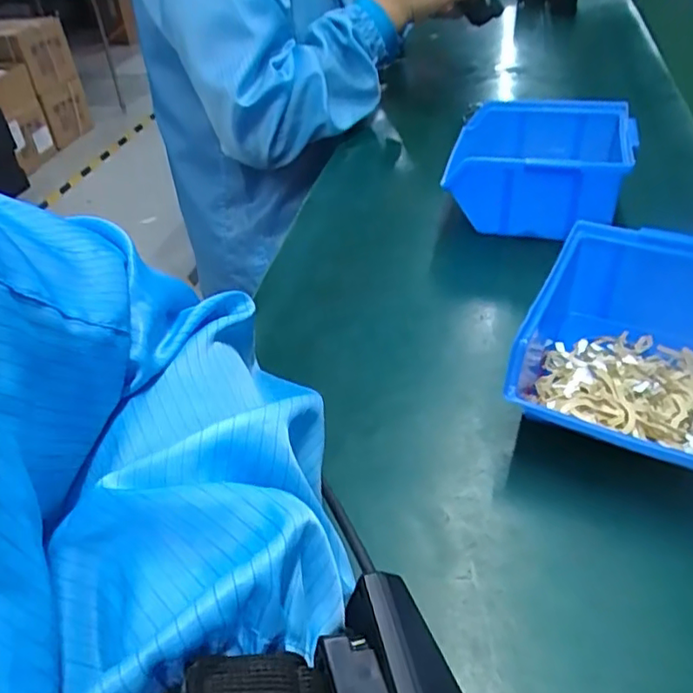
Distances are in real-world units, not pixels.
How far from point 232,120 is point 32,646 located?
19.46 inches

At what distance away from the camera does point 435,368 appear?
36.0cm

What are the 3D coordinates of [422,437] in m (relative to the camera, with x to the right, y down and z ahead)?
(0.042, 0.050, 0.327)

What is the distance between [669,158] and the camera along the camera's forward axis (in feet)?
1.66

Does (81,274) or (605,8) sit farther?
(605,8)

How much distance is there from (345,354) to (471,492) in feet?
0.40

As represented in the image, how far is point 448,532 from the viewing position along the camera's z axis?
0.28m

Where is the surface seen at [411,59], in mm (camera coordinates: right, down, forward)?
(77, -340, 709)

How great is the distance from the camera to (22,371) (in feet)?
0.65

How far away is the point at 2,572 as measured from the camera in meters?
0.16

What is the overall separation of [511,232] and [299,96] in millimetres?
237

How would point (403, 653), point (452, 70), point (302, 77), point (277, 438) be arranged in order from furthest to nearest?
1. point (452, 70)
2. point (302, 77)
3. point (277, 438)
4. point (403, 653)

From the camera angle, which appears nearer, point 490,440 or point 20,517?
point 20,517

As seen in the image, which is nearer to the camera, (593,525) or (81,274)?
(81,274)

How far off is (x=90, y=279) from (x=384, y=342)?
0.626ft

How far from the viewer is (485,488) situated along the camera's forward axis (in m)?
0.30

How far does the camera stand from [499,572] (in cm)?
26.9

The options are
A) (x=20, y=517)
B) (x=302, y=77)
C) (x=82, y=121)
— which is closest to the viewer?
(x=20, y=517)

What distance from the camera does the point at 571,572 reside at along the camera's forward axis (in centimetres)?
26.7

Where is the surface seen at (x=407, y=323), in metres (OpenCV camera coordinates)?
(0.040, -0.015, 0.388)

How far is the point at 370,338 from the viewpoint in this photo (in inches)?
15.07

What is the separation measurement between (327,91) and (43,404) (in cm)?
43.1
